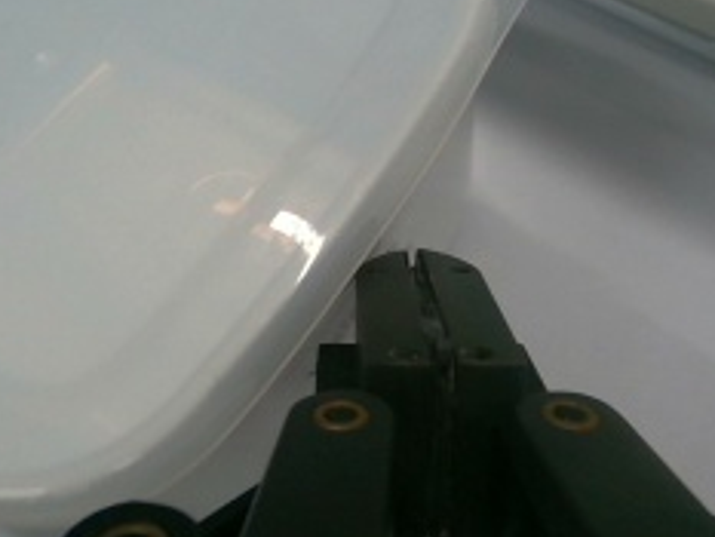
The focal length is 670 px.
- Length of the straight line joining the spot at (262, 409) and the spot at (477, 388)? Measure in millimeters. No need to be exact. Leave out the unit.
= 65
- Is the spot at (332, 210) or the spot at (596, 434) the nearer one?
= spot at (596, 434)
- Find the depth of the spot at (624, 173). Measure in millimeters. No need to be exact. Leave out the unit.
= 154
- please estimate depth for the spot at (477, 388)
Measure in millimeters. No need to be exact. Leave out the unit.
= 78
